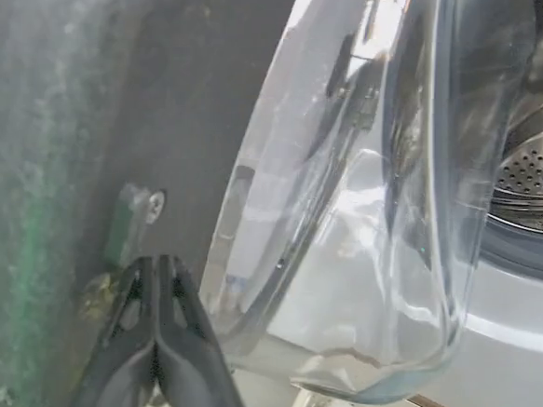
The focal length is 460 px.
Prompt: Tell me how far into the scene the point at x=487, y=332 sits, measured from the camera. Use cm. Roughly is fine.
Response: approx. 56 centimeters

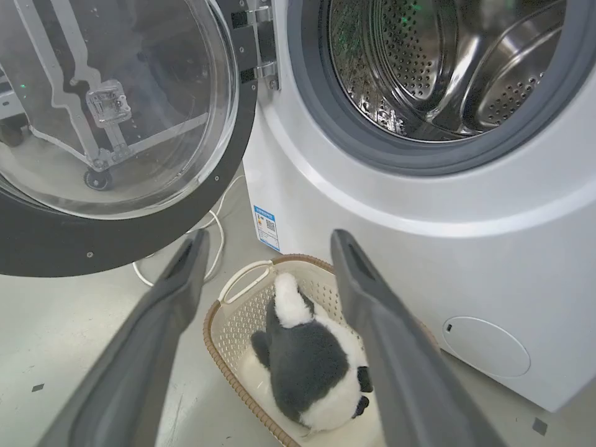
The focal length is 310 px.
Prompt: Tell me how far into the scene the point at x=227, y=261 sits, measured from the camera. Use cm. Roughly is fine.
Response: approx. 75 centimeters

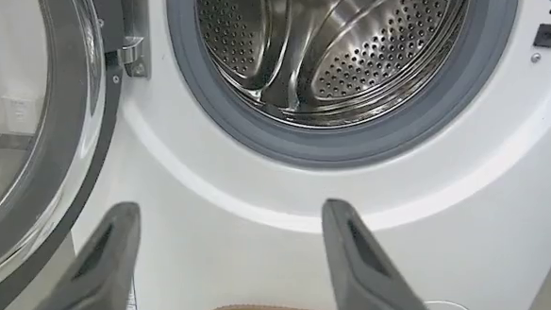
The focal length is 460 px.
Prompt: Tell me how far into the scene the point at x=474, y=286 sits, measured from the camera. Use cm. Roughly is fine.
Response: approx. 59 centimeters

